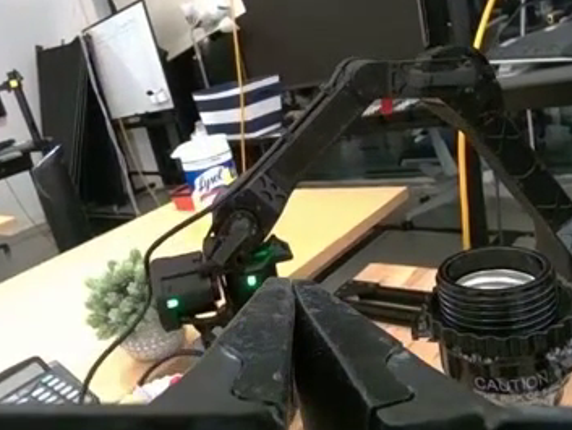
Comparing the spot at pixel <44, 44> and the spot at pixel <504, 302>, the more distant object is the spot at pixel <44, 44>.
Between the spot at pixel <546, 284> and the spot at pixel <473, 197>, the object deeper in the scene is the spot at pixel <473, 197>.
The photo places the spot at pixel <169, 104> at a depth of 3.89 meters.
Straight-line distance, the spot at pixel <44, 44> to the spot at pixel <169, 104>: 1.23 meters.
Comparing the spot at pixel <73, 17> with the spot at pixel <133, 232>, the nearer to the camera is the spot at pixel <133, 232>.
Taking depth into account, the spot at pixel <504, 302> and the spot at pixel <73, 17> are 4.77 meters apart.
